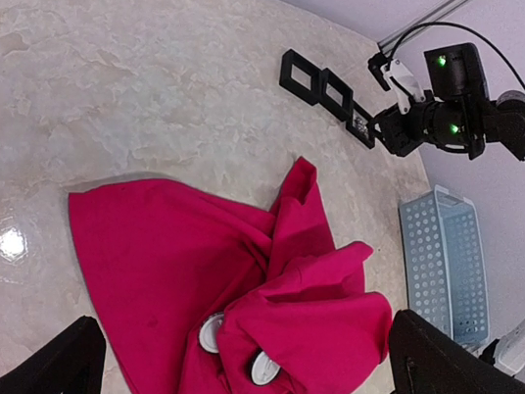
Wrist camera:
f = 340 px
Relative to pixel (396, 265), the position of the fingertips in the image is lower.
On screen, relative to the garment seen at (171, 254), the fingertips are lower.
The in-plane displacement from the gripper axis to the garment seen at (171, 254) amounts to 6 cm left and 12 cm down.
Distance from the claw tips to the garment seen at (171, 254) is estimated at 23 cm.
